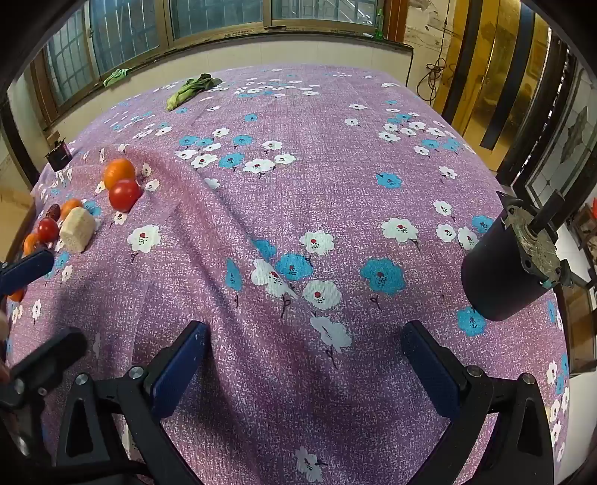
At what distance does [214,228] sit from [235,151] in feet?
0.386

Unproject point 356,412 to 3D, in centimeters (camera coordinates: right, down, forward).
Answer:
(2.4, 7.2, 8.7)

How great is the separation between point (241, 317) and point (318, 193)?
0.347 feet

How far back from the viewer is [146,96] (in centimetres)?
41.7

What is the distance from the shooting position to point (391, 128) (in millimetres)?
238

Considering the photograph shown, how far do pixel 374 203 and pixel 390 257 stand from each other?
4.8 cm

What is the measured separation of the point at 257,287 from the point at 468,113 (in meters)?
1.317

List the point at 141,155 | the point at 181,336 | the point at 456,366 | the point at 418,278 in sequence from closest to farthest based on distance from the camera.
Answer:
the point at 456,366
the point at 181,336
the point at 418,278
the point at 141,155

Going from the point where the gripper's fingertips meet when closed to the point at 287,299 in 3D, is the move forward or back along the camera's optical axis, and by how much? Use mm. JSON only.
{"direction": "back", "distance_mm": 29}

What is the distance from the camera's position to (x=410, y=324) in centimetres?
10.0

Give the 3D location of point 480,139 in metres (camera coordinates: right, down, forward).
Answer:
(0.962, -0.644, 0.860)

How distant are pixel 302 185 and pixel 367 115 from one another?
0.589ft

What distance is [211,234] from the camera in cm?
12.6

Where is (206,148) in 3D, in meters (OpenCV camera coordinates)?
(-0.103, -0.115, 0.207)

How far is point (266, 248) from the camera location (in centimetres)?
13.9

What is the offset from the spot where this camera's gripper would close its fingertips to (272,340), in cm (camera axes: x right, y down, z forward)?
(-1.6, 0.2, -2.8)

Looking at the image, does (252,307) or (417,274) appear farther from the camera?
(417,274)

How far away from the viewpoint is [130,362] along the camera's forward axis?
0.091 metres

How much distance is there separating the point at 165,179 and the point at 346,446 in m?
0.230

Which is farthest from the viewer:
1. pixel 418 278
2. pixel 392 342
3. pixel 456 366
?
pixel 418 278

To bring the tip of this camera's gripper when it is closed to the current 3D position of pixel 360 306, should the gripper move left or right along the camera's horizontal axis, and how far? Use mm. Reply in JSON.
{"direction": "right", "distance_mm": 29}

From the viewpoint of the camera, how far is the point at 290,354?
9.8 cm

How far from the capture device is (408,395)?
9.1cm

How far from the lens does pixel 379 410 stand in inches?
3.44

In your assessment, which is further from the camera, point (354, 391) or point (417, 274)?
point (417, 274)

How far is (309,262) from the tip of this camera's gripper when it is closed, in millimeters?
33
